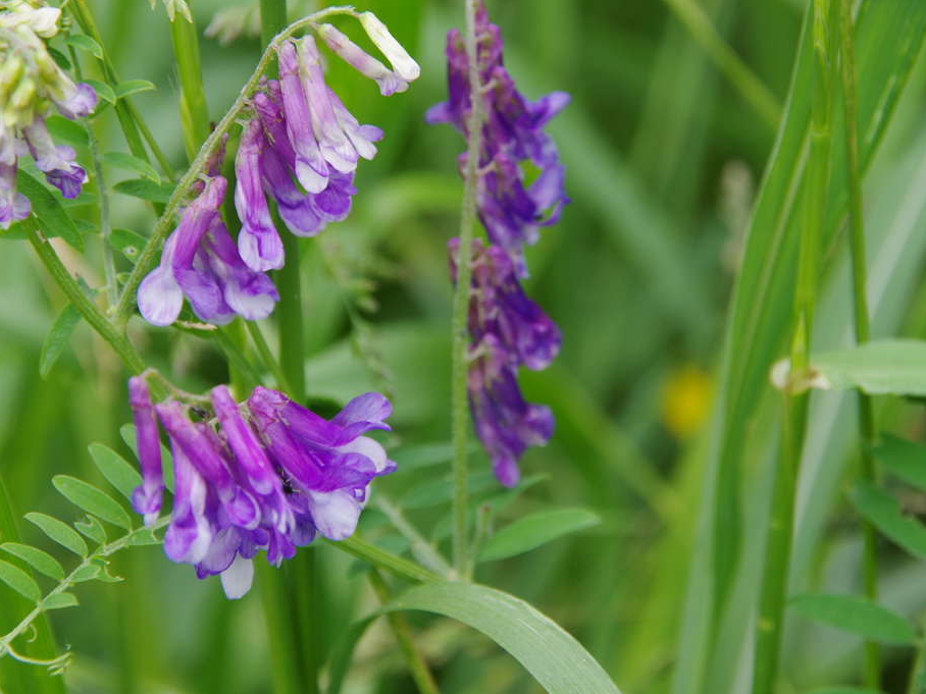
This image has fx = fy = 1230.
Work out how long the green leaflet at [856, 618] is. I need it in millimeters. Digits only.
15
the green leaflet at [856, 618], width
I need it in millimeters. Digits only.
4
Straight-line distance, the green stem at [461, 306] to the green leaflet at [856, 618] (millimeters)? Digits only.
64
